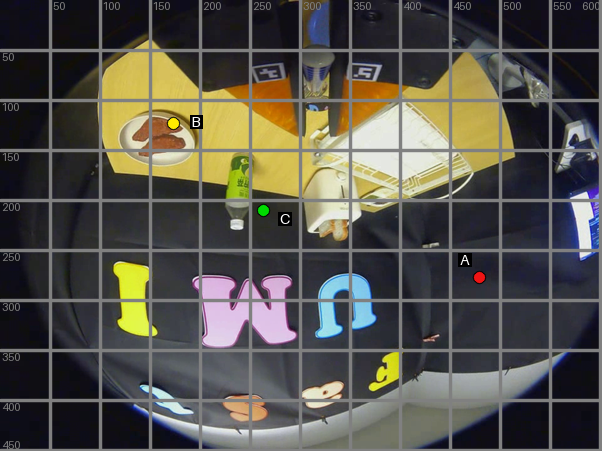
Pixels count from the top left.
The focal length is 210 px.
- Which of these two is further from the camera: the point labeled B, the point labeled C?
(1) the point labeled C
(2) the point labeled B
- (1)
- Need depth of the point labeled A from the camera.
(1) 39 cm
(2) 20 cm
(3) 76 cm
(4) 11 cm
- (3)
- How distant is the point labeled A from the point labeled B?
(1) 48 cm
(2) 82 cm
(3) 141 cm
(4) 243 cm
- (3)
